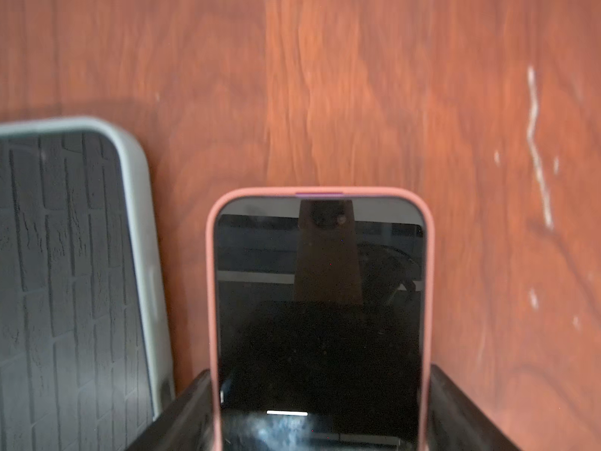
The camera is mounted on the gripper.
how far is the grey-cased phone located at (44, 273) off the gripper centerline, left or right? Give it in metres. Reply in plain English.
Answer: Should be 0.101 m to the left.
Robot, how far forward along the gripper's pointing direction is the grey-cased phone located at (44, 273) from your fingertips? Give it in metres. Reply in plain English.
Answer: It's 0.013 m.
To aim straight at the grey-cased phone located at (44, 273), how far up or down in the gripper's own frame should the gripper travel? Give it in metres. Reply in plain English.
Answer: Nudge it 0.034 m up.
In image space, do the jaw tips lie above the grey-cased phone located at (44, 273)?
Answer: No.
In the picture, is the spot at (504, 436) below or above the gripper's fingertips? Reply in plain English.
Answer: The spot at (504, 436) appears below the gripper's fingertips in the picture.
